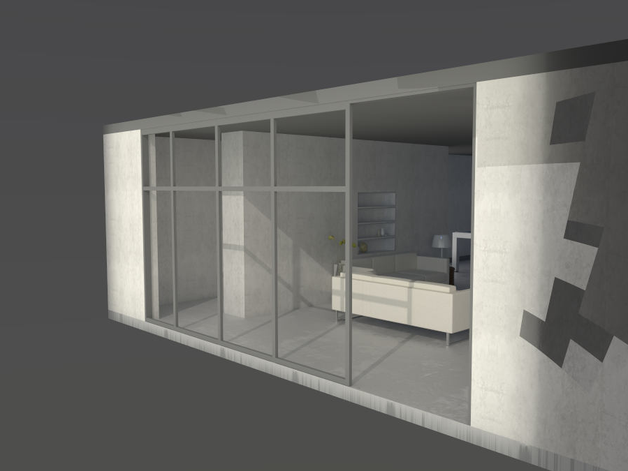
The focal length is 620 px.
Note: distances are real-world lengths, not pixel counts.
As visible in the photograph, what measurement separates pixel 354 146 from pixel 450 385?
498cm

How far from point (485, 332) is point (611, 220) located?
1.19 m

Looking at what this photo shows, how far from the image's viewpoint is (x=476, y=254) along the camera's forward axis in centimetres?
443

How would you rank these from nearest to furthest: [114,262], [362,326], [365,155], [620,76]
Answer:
[620,76] < [362,326] < [114,262] < [365,155]

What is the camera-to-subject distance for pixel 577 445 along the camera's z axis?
156 inches

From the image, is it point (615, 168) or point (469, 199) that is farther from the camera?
point (469, 199)

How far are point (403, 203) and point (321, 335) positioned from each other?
3892 mm

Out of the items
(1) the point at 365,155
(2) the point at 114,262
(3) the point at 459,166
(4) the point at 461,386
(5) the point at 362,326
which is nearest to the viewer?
(4) the point at 461,386

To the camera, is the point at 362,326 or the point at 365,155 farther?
the point at 365,155

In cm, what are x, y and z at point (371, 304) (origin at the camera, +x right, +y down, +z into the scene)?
(71, 85, 762)

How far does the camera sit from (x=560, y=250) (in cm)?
397

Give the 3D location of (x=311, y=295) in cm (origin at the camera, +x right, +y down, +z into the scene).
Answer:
(-3, 89, 918)

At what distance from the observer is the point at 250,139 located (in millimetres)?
8251

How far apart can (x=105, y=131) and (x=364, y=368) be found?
5156 mm

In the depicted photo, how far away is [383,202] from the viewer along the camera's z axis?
1047 cm

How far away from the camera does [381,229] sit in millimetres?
10329

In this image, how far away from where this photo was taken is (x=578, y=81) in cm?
383

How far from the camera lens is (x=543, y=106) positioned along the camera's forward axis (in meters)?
4.00

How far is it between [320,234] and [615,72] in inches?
232

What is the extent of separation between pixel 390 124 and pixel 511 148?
3.26m

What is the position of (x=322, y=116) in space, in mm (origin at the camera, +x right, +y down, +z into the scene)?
(88, -1248, 6470)

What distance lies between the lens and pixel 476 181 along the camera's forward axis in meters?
4.40

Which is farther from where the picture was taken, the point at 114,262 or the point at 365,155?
the point at 365,155
